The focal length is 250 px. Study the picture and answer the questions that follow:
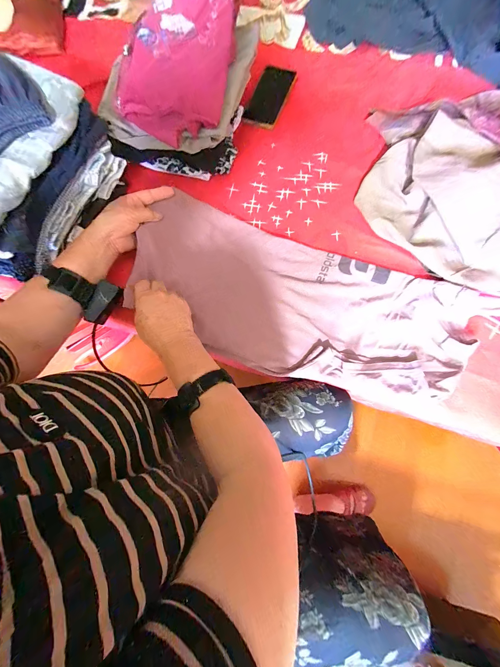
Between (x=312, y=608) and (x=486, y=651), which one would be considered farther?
(x=486, y=651)

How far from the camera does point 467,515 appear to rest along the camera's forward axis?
79.8cm

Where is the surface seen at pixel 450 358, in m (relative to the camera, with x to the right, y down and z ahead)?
(0.317, 0.039, 0.388)

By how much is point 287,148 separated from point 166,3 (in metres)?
0.289

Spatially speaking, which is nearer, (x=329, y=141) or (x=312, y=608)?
(x=312, y=608)

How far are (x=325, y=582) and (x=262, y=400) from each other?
10.40 inches

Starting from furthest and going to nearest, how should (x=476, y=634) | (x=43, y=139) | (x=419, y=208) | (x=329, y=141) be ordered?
(x=476, y=634)
(x=329, y=141)
(x=419, y=208)
(x=43, y=139)

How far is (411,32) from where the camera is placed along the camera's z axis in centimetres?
57.6

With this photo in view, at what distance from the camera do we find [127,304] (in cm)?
38.0

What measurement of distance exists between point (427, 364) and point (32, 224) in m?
0.640

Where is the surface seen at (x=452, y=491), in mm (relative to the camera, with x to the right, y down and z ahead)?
(718, 561, 870)

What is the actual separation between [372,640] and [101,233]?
2.187 ft

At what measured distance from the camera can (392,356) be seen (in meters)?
0.398

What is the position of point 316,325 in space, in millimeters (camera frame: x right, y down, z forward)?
(113, -13, 416)

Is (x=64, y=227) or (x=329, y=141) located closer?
(x=64, y=227)

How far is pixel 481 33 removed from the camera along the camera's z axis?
1.838 feet

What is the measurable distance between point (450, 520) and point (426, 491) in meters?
0.101

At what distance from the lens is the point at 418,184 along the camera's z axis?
430 mm

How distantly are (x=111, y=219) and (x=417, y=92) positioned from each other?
2.366 feet

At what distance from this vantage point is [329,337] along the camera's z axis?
1.345ft

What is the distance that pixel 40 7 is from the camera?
59.1 cm

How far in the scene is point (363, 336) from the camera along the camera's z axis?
409mm

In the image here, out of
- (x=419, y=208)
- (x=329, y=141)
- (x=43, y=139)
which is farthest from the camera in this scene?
(x=329, y=141)
